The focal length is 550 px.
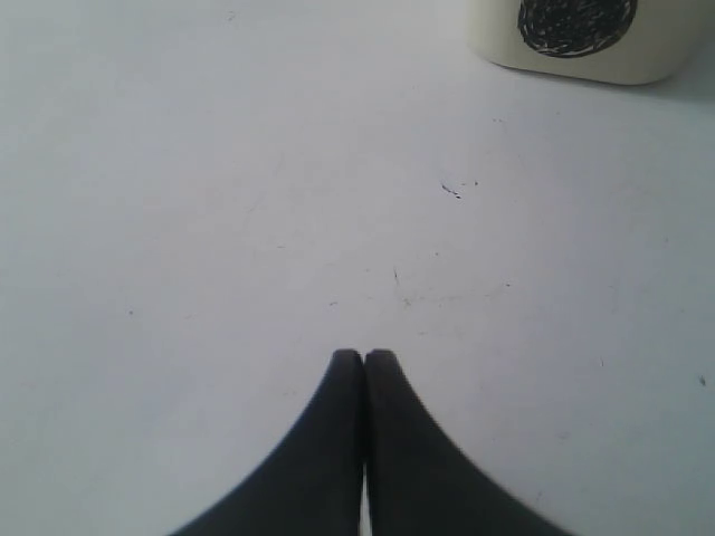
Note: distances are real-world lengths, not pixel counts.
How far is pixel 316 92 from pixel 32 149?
18.0 centimetres

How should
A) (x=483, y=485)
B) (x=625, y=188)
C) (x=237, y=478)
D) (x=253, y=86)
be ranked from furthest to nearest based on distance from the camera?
(x=253, y=86)
(x=625, y=188)
(x=237, y=478)
(x=483, y=485)

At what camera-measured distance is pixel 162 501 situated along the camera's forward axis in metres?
0.199

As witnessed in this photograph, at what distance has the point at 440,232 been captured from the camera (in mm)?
291

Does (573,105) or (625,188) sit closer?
(625,188)

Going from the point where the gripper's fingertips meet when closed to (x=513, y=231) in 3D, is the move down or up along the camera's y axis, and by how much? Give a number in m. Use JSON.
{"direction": "up", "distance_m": 0.038}

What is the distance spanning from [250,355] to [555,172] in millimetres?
206

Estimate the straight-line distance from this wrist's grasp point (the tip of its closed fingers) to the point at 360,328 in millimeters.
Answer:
130

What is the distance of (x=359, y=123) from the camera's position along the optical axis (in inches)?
14.04

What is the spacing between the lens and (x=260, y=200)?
30.6cm

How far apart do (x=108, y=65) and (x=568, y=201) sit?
0.328 m

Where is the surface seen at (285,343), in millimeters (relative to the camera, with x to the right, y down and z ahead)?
(-31, 44, 243)

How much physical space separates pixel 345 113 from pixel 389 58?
0.256ft

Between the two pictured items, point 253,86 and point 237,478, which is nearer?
point 237,478

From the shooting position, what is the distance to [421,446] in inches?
3.12

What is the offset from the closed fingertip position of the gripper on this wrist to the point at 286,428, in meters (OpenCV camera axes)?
(-0.029, 0.041, 0.098)

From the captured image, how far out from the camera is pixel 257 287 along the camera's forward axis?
0.868ft

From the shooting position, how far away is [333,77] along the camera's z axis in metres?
0.394

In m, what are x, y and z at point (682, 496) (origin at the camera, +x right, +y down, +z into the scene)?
(0.119, 0.093, 0.203)

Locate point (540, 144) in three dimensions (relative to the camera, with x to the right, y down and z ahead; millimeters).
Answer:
(115, -61, 343)

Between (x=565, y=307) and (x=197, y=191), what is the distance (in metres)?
0.203

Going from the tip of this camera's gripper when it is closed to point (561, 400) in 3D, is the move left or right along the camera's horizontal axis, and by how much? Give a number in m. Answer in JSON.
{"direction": "right", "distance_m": 0.083}

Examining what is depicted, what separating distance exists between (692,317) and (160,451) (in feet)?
0.782

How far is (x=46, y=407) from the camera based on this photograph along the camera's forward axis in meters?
0.223

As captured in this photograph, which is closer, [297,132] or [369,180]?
[369,180]

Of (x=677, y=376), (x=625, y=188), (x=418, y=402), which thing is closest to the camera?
(x=418, y=402)

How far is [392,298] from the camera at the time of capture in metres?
0.261
